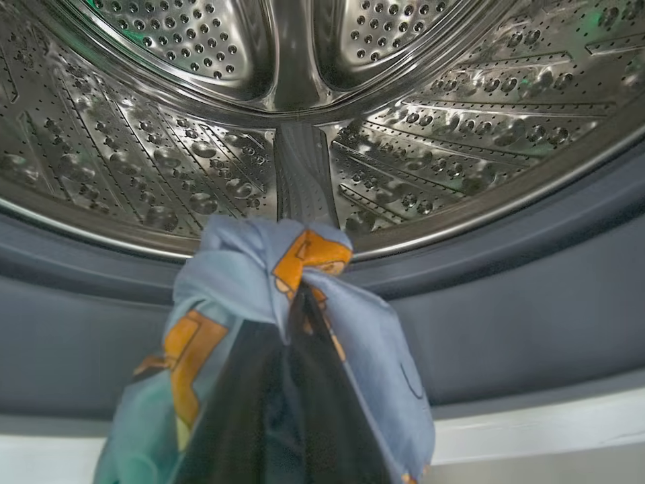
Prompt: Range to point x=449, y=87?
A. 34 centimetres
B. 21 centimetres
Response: A. 34 centimetres

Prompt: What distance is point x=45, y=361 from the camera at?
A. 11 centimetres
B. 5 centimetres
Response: A. 11 centimetres

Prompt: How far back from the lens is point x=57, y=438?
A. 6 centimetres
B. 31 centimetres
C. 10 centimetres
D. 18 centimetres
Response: C. 10 centimetres

